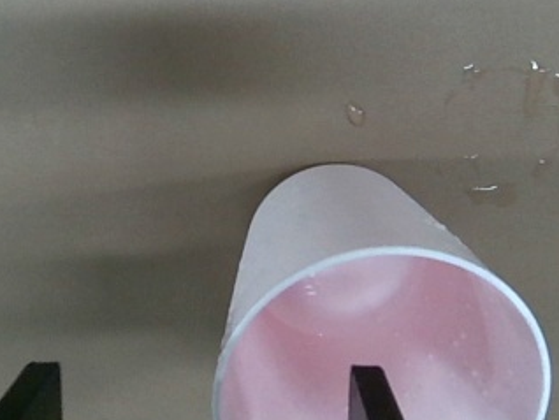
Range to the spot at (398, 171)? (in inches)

8.7 in

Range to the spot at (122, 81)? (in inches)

8.0 in

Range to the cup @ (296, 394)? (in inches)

7.8 in

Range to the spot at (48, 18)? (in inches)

7.6 in

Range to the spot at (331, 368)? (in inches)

8.4 in

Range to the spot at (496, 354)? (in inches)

7.0 in

